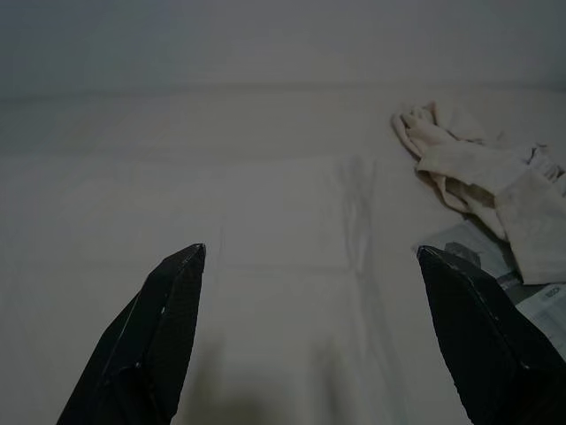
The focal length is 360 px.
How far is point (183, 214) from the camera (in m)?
0.346
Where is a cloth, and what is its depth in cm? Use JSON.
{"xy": [501, 181], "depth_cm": 48.7}
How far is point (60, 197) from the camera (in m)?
0.362
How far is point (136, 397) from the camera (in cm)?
6.8
